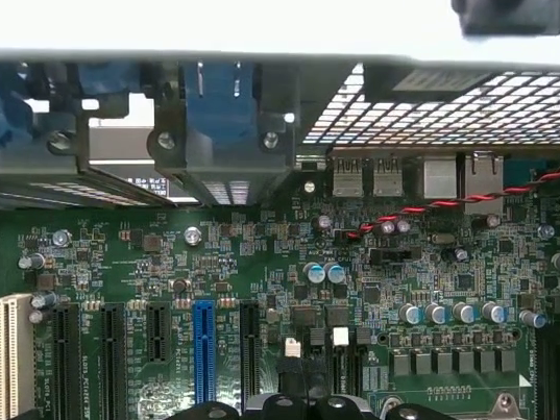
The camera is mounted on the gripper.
The difference in camera distance, the motherboard at <251, 267> minus the spot at <214, 102>, is 12.1 centimeters.
The z-distance from the camera to the spot at <290, 309> is 18.9 centimeters.
The spot at <14, 263> appears at a camera distance of 17.8 centimeters.
The distance from the camera to the spot at <134, 397> exceeds that to the spot at <319, 78> by 9.4 centimeters.
The camera is separated from the spot at <17, 104> by 6.9 centimeters.
Seen from the camera, the spot at <31, 188> lies at a depth of 10.0 centimeters.
